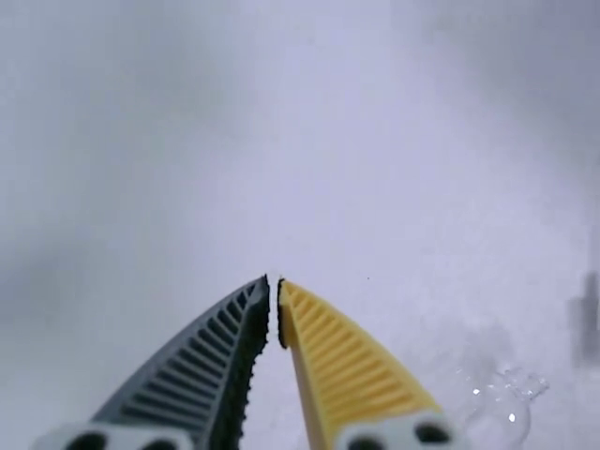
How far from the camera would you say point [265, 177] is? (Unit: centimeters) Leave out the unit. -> 26.3
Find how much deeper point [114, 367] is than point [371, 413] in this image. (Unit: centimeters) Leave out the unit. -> 16.0
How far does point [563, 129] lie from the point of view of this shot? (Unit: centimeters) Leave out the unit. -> 26.8
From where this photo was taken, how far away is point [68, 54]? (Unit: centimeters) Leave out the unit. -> 27.5
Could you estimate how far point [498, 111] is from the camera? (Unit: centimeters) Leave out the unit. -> 27.0
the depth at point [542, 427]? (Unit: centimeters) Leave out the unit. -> 24.0
